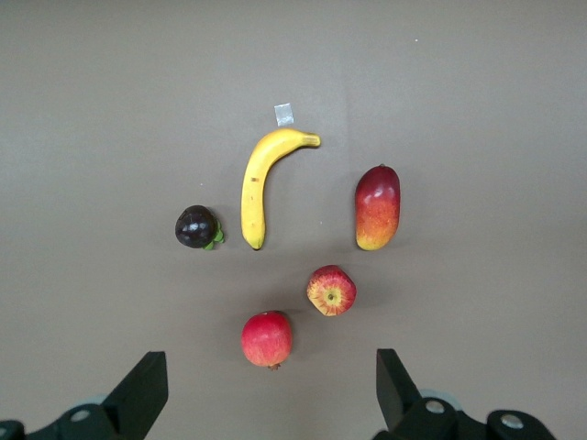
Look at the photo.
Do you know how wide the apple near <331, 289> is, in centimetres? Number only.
7.1
